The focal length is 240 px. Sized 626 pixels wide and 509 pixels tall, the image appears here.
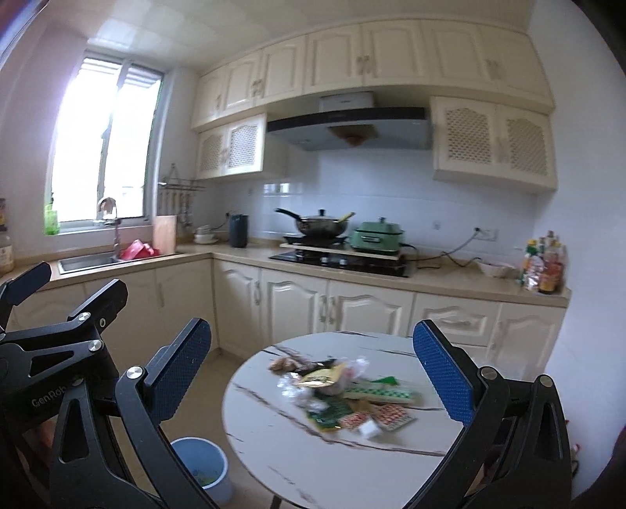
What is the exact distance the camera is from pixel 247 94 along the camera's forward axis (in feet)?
4.710

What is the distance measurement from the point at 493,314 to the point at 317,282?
851 millimetres

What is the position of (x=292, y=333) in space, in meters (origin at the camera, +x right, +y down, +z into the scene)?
(-0.092, 0.435, 1.264)

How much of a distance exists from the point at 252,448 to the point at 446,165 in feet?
4.410

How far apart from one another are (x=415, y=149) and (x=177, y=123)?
1.877m

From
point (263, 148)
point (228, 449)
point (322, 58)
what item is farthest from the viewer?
point (263, 148)

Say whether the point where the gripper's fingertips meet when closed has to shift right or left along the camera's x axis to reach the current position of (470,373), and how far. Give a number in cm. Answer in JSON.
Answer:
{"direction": "right", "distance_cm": 5.7}

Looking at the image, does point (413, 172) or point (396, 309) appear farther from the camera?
point (413, 172)

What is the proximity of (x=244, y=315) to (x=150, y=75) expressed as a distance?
2217 millimetres

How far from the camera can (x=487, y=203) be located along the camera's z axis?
3.973 feet

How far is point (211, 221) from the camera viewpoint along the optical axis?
2.096m

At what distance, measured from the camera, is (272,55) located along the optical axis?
1.314m

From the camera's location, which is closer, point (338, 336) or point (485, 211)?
point (338, 336)

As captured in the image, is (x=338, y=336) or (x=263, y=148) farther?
(x=263, y=148)

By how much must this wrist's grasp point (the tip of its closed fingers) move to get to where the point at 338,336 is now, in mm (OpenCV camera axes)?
(82, 205, 544)

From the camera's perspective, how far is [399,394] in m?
0.394

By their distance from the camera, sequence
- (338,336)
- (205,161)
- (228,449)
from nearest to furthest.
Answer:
(338,336), (228,449), (205,161)

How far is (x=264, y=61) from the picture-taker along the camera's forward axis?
135.2cm

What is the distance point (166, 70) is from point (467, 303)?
283.2cm

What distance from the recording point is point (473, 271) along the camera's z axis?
1.198 m

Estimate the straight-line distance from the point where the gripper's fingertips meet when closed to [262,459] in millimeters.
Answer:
307

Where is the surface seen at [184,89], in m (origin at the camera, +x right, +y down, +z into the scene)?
(-1.118, -1.467, 1.588)

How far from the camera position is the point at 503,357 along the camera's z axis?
0.777 meters

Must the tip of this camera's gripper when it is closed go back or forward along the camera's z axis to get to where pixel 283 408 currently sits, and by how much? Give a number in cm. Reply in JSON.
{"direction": "forward", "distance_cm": 24.7}

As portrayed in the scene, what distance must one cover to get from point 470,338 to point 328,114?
4.287 ft

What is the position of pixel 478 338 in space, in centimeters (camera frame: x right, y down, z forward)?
(75.2, 38.0, 83.8)

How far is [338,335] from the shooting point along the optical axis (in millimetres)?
679
